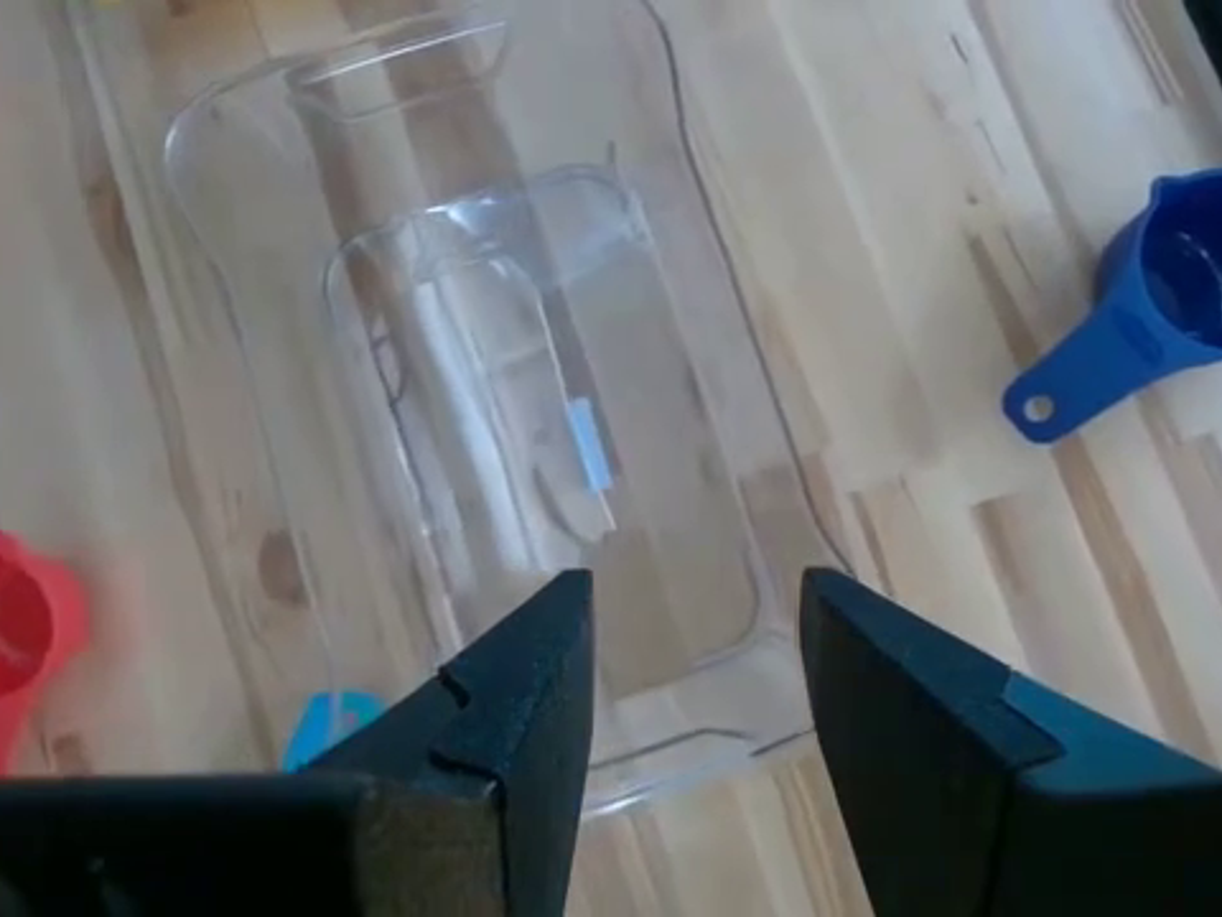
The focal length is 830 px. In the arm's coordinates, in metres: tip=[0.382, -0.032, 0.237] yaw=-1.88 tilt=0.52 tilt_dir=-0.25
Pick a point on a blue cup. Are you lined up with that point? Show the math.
Blue cup: pixel (1215, 263)
Going straight down, the gripper lands at: (674, 598)
Gap right in the picture ~ 0.237 m
Gap up in the picture ~ 0.144 m
Picture right, in the arm's axes = (cos(yaw), sin(yaw)) = (cos(-1.88), sin(-1.88)) = (-0.304, -0.953)
Picture up, in the arm's axes = (-sin(yaw), cos(yaw)) = (0.953, -0.304)
Move = gap right * picture right + gap up * picture up = 0.237 * (-0.304, -0.953) + 0.144 * (0.953, -0.304) = (0.065, -0.270) m
Target = tip + move = (0.382, -0.032) + (0.065, -0.270) = (0.447, -0.302) m
Distance to move = sqrt(0.065**2 + (-0.270)**2) = 0.278 m
Lined up (within 0.02 m)? 0.278 >= 0.02, so no
